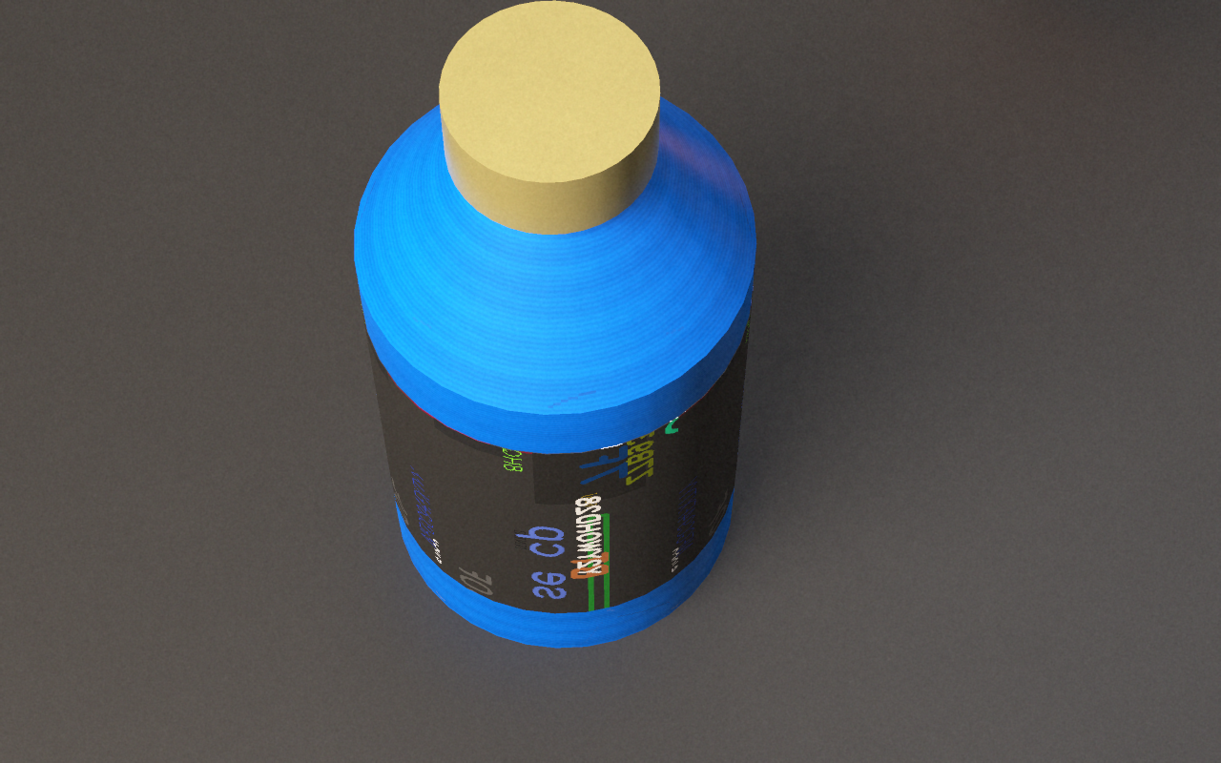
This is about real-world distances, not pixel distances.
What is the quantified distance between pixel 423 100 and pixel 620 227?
14.8cm

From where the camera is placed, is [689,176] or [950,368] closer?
[689,176]

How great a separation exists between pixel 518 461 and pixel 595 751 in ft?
0.241

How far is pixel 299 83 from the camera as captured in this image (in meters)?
0.498

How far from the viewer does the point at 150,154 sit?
49.0 centimetres

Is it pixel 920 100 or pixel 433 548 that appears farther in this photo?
pixel 920 100

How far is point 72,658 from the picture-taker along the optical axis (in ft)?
1.445

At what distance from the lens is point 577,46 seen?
35.1 centimetres

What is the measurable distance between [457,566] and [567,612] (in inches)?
0.79

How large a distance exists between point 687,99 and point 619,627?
11.4cm

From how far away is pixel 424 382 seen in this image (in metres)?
0.372

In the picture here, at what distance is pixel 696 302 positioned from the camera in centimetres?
36.8

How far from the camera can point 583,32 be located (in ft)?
1.155

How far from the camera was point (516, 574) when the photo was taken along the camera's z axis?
416 millimetres

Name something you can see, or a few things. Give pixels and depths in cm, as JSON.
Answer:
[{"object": "bottle", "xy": [558, 331], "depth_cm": 36.0}]

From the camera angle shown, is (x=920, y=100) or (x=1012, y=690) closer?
(x=1012, y=690)

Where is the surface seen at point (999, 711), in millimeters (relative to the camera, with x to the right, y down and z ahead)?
(66, 56, 436)

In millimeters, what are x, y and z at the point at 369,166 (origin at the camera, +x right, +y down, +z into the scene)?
(-46, -41, 489)
